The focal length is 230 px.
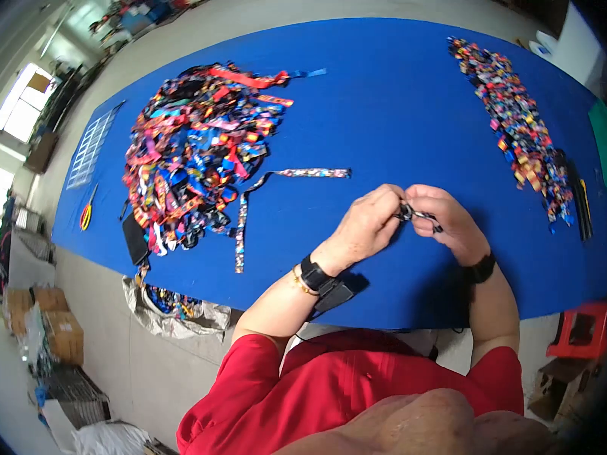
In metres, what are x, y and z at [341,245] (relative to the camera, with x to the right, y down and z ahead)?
(0.055, 0.025, 0.334)

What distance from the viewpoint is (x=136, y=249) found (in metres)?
0.535

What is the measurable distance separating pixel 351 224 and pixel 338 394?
22.6 centimetres

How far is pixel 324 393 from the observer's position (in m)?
0.230

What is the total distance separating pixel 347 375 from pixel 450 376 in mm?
151

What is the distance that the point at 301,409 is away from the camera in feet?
0.677

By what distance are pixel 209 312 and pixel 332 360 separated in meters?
0.935

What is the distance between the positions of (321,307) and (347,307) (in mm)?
80

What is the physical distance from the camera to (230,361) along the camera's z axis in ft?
0.970

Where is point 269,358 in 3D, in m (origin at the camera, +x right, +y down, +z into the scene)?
(-0.049, 0.203, 0.319)

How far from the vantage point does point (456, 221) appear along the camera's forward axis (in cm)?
28.5

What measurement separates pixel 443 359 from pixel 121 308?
217.4 centimetres

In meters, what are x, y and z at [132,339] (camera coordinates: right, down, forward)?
(-1.378, 0.945, 1.367)

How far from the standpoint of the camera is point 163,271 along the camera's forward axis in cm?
51.6

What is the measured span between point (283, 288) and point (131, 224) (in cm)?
52.7

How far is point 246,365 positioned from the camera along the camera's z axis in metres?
0.279

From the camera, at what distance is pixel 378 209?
299 millimetres

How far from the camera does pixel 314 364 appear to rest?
284 millimetres
